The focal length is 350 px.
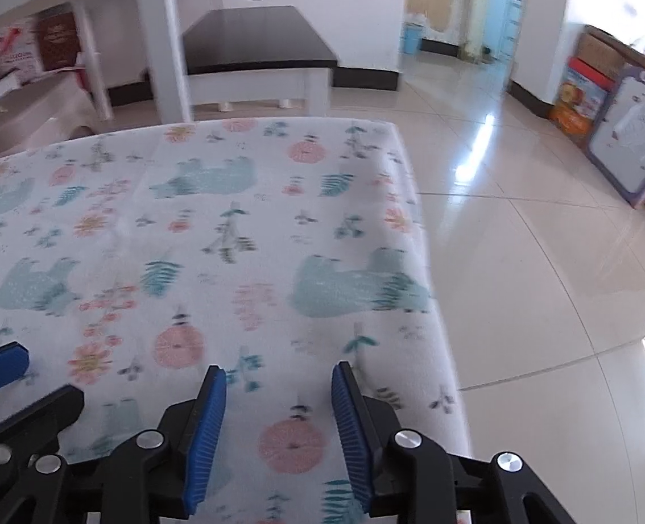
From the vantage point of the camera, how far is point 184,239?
6.78 inches

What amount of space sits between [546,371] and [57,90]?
116.0 centimetres

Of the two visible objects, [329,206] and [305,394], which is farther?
[329,206]

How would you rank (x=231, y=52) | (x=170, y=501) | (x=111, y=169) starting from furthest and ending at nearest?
(x=231, y=52) → (x=111, y=169) → (x=170, y=501)

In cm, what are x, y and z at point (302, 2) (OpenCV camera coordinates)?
(-4.5, -113.7, 122.3)

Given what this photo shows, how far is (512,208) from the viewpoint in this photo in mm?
1068

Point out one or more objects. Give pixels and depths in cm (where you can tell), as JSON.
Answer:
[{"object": "drawing board", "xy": [635, 131]}, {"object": "white desk", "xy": [163, 23], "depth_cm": 34.6}, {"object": "dark-topped bench", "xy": [254, 40], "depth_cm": 58.7}]

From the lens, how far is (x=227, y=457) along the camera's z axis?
0.105 m

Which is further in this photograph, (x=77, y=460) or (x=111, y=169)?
(x=111, y=169)

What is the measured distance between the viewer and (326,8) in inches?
49.98

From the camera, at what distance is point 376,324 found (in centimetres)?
14.1

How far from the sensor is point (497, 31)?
2.576 m

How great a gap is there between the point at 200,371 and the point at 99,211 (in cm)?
13.0

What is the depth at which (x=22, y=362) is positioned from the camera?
0.108 meters

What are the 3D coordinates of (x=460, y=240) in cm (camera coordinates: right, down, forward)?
(38.8, -6.4, 93.1)

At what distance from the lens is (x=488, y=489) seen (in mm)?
63

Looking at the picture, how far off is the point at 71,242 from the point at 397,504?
20.3cm

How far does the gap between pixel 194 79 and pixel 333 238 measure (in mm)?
449
